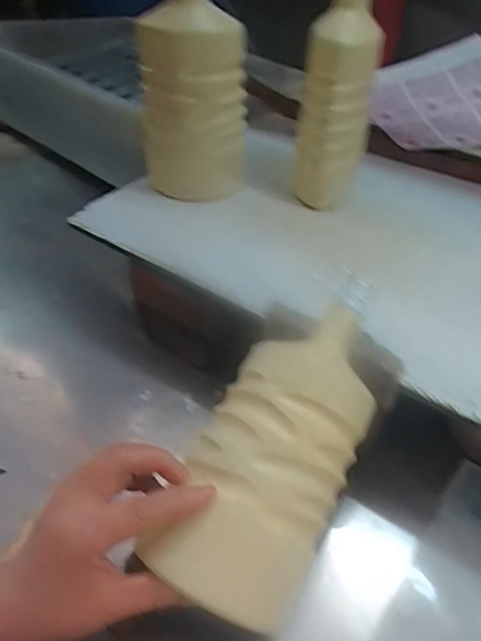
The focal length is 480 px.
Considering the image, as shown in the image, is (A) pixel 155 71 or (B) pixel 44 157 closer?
(A) pixel 155 71

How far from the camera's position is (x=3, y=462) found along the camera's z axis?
459 millimetres

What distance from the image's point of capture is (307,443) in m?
0.314

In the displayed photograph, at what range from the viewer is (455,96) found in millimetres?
723

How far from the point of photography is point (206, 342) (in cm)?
49.8

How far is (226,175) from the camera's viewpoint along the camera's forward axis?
23.28 inches

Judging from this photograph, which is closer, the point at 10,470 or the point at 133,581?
the point at 133,581

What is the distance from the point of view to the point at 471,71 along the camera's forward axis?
0.736 m

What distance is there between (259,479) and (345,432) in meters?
0.071

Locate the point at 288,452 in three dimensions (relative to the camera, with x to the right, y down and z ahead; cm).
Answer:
(3.2, 8.7, 31.0)

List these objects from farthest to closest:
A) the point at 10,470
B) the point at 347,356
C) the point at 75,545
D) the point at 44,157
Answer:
the point at 44,157 → the point at 10,470 → the point at 347,356 → the point at 75,545

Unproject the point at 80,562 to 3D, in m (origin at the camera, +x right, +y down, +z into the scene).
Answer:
(-0.090, 0.138, 0.274)

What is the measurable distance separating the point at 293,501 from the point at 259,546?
0.113 ft

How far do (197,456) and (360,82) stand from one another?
0.396 metres

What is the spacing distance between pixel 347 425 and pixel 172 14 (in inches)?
16.16

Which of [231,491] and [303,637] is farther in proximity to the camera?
[303,637]

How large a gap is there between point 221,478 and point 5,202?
1.985 ft

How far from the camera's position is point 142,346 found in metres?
0.560

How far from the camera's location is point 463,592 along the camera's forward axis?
391 millimetres

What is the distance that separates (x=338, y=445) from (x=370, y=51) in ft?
1.226

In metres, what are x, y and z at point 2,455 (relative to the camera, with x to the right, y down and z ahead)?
(-0.223, 0.128, 0.464)

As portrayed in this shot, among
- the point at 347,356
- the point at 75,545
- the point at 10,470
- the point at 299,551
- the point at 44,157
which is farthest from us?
the point at 44,157

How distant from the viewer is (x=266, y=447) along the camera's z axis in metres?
0.310
